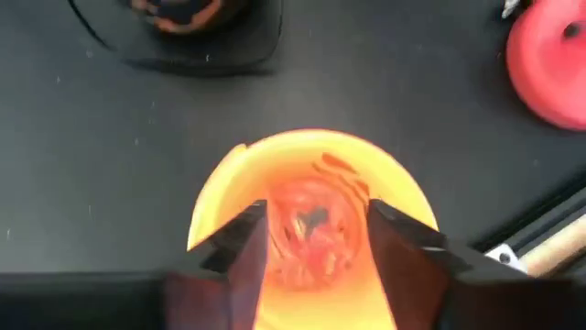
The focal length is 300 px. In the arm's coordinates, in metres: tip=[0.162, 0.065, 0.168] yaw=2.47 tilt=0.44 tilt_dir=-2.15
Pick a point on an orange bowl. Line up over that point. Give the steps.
Orange bowl: pixel (311, 225)
Where the gripper would land: (310, 197)
Gap right in the picture ≈ 0.000 m
Gap up in the picture ≈ -0.026 m
Picture right, in the arm's axes = (cos(yaw), sin(yaw)) = (cos(2.47), sin(2.47)) = (-0.783, 0.622)
Picture up, in the arm's axes = (-sin(yaw), cos(yaw)) = (-0.622, -0.783)
Move = gap right * picture right + gap up * picture up = 0.000 * (-0.783, 0.622) + (-0.026) * (-0.622, -0.783) = (0.016, 0.020) m
New position = tip + move = (0.162, 0.065) + (0.016, 0.020) = (0.178, 0.085) m
Length of the move = sqrt(0.016^2 + 0.020^2) = 0.026 m
Lined up before the move (within 0.02 m)? 0.026 >= 0.02, so no
